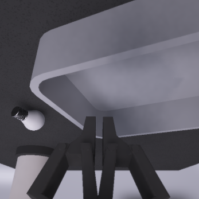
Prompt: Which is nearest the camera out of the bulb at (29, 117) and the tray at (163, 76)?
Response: the tray

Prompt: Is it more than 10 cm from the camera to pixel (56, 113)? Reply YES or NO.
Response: YES

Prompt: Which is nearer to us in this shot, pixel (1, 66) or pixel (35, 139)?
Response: pixel (1, 66)

